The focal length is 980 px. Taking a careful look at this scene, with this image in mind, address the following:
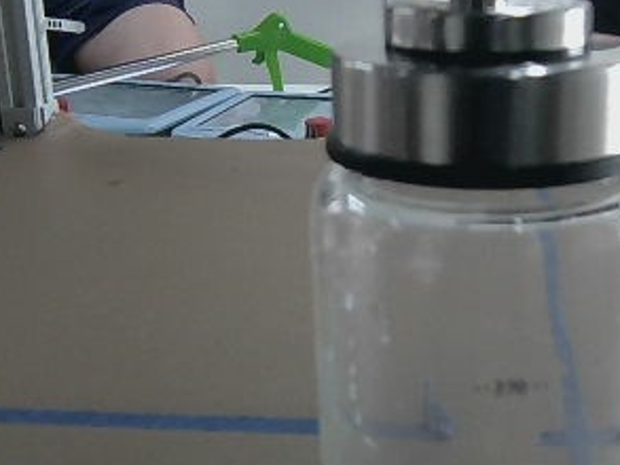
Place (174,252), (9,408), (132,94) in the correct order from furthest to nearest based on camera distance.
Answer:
1. (132,94)
2. (174,252)
3. (9,408)

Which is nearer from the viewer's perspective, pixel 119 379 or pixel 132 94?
pixel 119 379

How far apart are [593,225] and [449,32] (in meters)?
0.035

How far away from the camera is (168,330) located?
44.4cm

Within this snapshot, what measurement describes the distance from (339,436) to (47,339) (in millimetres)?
302

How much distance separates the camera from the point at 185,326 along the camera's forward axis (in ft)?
1.469

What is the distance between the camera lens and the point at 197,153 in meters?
0.718

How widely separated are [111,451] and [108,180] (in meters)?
0.333

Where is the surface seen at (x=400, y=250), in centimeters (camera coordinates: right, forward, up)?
(1.3, 14.3, -0.3)

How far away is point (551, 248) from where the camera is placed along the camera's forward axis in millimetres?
139

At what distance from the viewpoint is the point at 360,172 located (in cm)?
14.8

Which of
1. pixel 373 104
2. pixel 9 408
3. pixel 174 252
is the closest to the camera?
pixel 373 104

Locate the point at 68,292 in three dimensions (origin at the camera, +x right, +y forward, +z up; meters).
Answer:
(-0.116, 0.489, -0.029)

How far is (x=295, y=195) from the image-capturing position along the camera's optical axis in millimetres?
623

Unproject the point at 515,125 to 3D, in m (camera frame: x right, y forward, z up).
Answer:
(0.029, 0.134, 0.015)

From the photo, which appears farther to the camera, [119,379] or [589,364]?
[119,379]

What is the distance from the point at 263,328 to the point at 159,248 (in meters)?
0.121

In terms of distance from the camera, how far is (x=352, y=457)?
16.1cm

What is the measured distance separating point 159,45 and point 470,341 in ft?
4.958

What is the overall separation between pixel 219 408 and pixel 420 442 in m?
0.234

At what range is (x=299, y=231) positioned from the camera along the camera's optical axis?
0.560 metres

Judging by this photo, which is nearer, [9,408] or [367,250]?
[367,250]

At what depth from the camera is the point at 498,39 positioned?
0.455 feet
